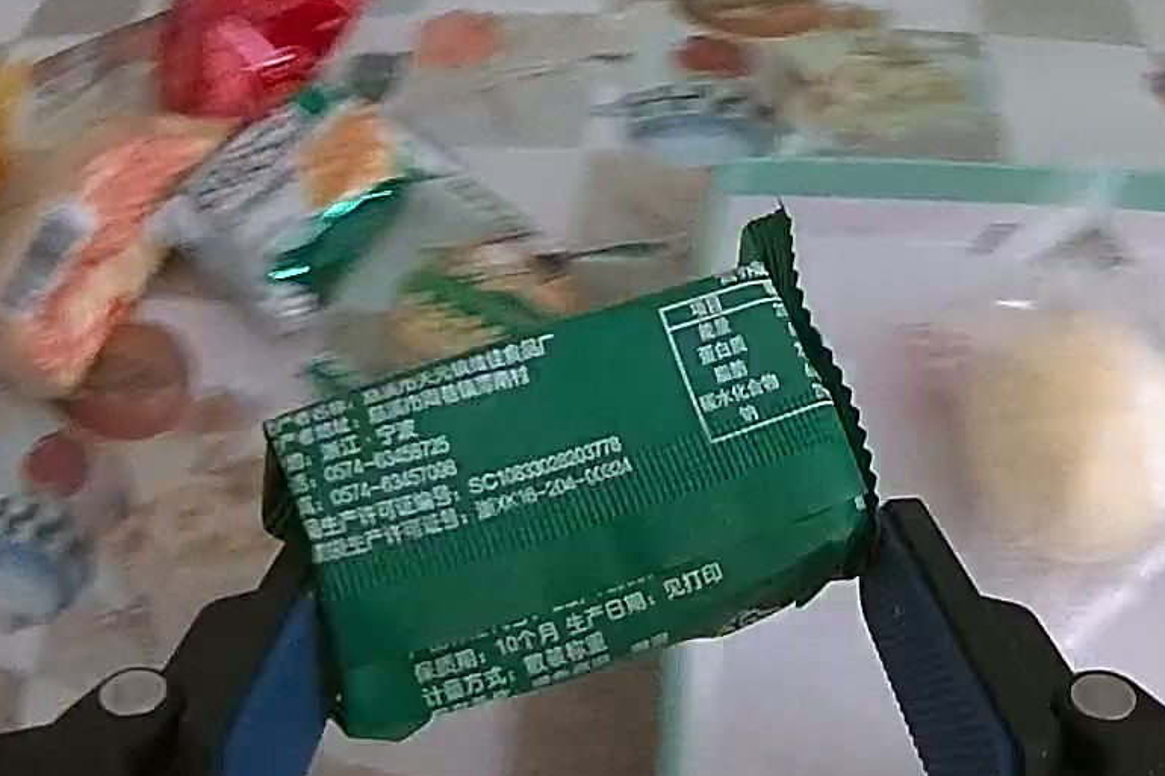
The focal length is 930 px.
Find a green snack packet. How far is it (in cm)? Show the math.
Pixel: (510, 518)
Endpoints: (512, 339), (635, 653)
Size in the image = sqrt((635 - 512)^2 + (653 - 339)^2) = 337 px
Real size ≈ 3.9 cm
Distance = focal length * real size / size in the image = 930 * 3.9 / 337 = 10.8 cm
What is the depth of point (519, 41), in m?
0.31
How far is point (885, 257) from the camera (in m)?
0.25
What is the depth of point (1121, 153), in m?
0.27
